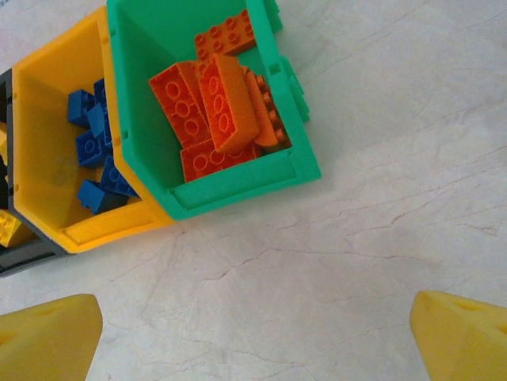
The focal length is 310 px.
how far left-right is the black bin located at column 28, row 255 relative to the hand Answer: Looks like 8.8 in to the left.
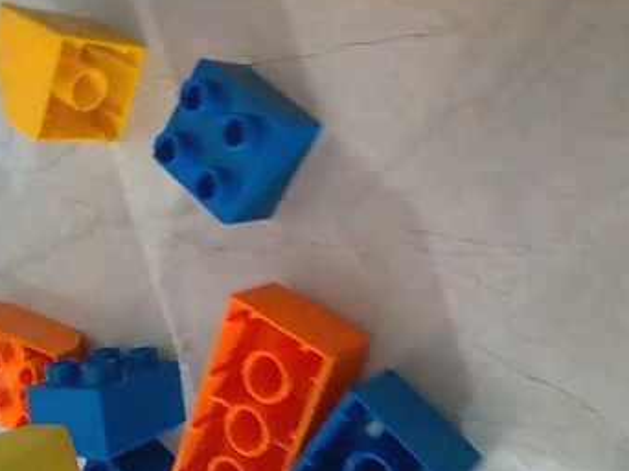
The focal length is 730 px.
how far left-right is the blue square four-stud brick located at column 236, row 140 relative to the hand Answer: Looks like 1.3 in to the left.
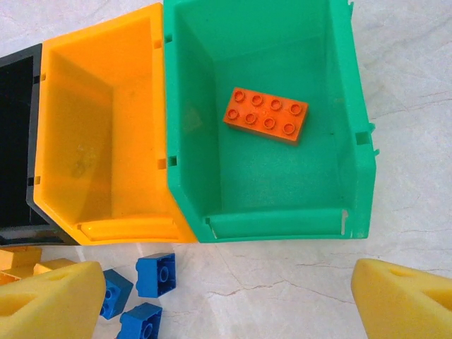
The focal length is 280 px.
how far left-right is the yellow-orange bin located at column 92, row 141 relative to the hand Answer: Looks like 5.1 in to the left.
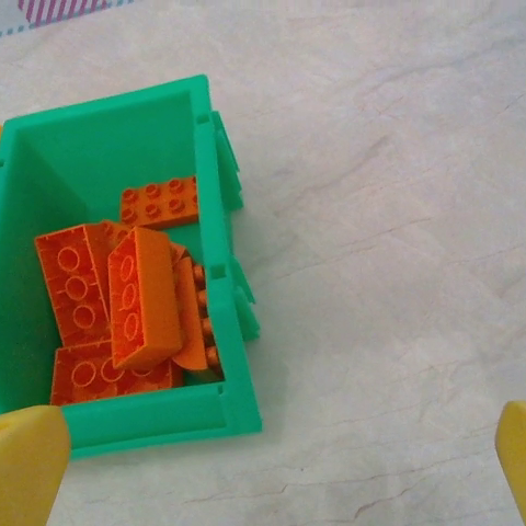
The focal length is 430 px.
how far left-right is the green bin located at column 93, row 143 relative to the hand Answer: Looks like 4.3 in to the left.
